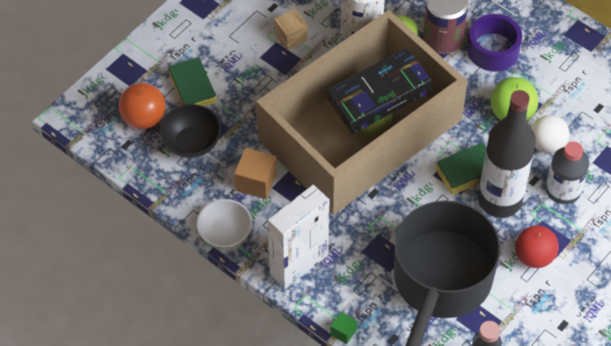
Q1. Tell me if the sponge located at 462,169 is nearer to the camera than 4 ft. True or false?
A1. False

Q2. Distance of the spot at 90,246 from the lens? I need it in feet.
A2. About 11.5 ft

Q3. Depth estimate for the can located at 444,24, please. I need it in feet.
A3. About 9.1 ft

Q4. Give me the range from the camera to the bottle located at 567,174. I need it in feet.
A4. About 8.5 ft

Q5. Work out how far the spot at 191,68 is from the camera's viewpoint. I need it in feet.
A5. About 9.2 ft

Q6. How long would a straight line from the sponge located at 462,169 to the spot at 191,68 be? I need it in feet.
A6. About 1.7 ft

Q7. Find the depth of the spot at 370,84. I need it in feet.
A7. About 8.7 ft

